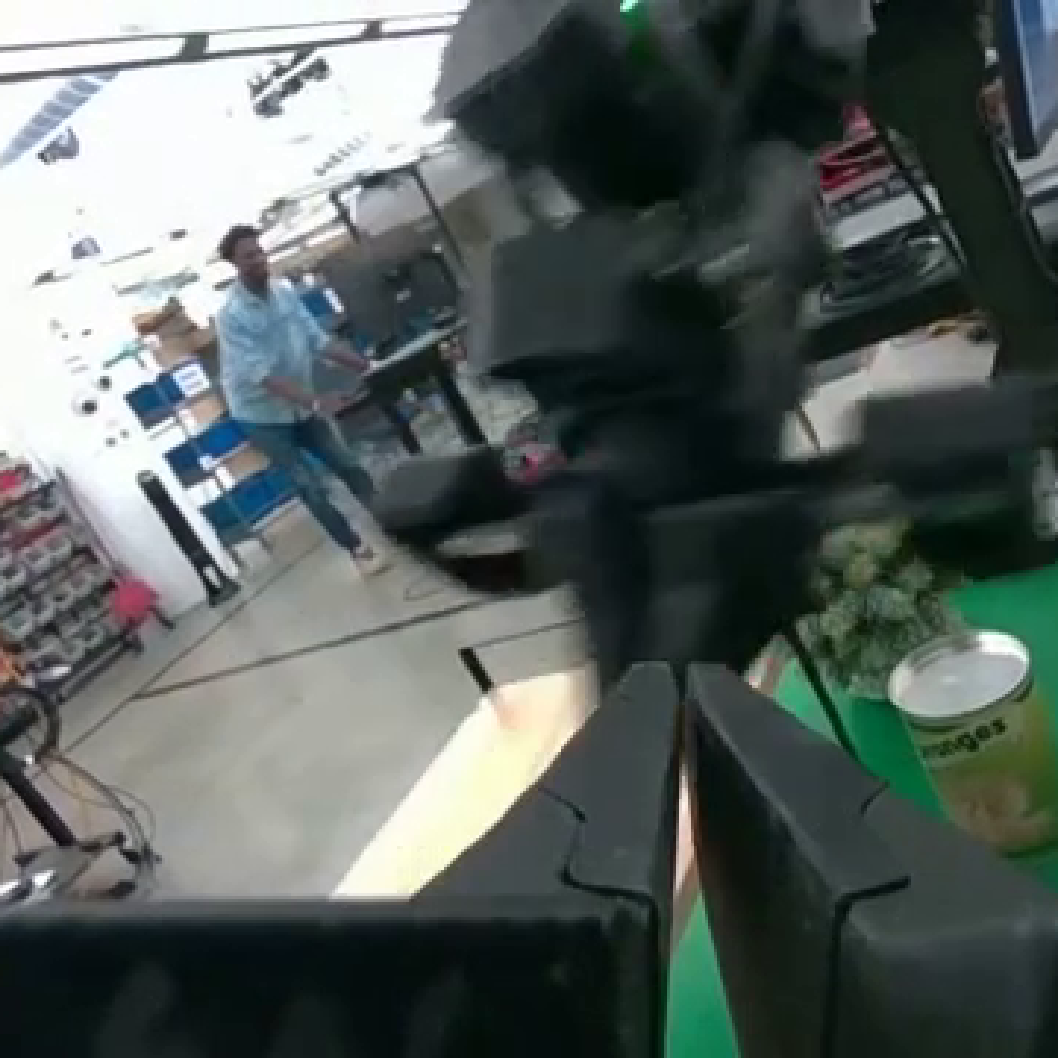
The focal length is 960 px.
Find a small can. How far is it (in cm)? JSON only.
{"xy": [968, 695], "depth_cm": 44.6}
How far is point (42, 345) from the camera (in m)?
5.26
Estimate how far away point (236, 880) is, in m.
2.80
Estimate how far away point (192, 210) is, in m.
5.46
